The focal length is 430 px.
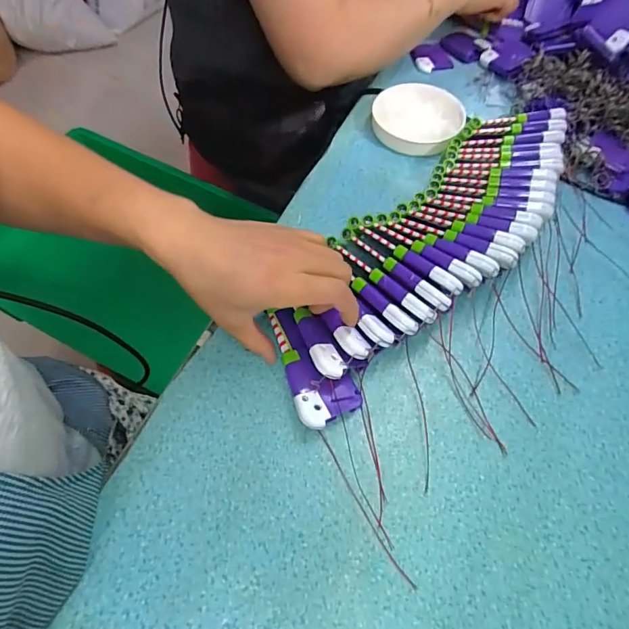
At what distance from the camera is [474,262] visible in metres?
0.375

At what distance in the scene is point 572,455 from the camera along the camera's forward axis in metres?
0.336

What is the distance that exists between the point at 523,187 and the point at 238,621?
1.441 ft

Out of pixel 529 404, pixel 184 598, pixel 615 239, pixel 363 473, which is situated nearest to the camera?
pixel 184 598

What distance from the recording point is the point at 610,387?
0.373 meters

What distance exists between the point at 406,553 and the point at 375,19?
552mm

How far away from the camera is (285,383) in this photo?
0.349 metres

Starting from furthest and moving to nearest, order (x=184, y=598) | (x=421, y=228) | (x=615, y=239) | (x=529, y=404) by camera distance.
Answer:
(x=615, y=239) > (x=421, y=228) > (x=529, y=404) > (x=184, y=598)

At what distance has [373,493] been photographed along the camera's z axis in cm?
31.3

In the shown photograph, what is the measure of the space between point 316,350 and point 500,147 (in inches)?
12.60

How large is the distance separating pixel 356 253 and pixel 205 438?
7.96 inches

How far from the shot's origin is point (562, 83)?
0.547 metres

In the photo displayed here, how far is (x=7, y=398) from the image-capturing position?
0.210m

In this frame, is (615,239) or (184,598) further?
(615,239)

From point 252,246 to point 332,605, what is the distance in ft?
0.793

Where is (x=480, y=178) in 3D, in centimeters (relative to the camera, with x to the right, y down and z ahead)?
(16.9, -13.8, 43.4)

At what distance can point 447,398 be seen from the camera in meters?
0.354

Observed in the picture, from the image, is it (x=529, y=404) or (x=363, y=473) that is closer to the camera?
(x=363, y=473)

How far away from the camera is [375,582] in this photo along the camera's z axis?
0.934ft

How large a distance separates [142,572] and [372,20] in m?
0.588

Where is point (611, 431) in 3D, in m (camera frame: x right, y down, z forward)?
(0.242, 0.096, 0.349)

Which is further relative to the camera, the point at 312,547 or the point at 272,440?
the point at 272,440

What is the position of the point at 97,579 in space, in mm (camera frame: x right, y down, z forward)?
(-141, 172, 277)
